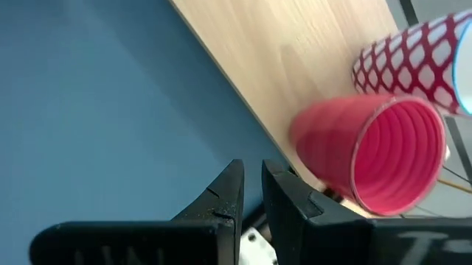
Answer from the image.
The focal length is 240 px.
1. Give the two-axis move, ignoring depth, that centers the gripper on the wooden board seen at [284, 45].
right 3.7 centimeters, up 5.4 centimeters
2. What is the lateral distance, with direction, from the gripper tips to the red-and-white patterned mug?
right 13.1 centimeters
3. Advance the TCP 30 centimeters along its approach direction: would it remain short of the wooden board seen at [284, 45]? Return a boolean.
false
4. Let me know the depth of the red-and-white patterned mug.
roughly 18.7 centimeters
